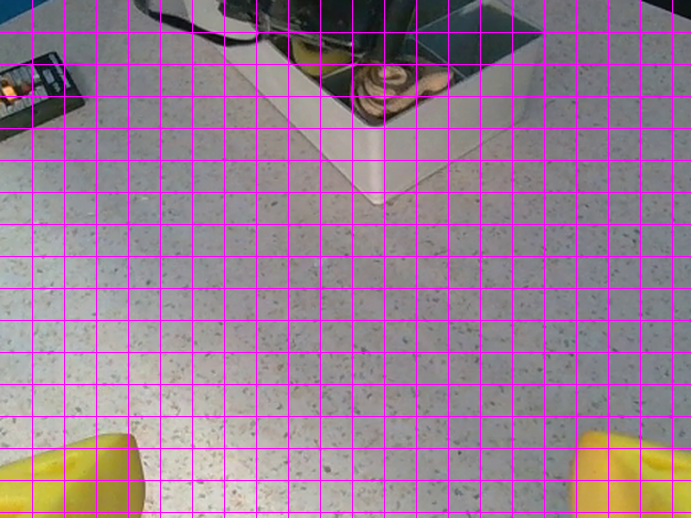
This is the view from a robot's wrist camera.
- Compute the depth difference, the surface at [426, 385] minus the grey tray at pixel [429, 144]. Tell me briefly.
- Around -0.060 metres, I think.
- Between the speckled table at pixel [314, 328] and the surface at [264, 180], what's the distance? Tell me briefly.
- Close to 0.135 metres.
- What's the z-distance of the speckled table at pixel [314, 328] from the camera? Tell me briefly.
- Around 0.384 metres.
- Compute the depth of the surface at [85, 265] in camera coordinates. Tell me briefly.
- 0.422 metres, roughly.
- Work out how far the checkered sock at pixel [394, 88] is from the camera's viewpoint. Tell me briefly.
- 0.378 metres or so.
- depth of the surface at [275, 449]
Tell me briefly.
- About 0.341 metres from the camera.
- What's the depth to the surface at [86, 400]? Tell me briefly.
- The camera is 0.364 metres from the surface at [86, 400].
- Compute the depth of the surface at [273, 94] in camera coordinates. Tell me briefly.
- 0.489 metres, roughly.
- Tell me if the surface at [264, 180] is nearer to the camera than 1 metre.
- Yes.
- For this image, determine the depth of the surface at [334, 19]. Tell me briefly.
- Roughly 0.327 metres from the viewpoint.
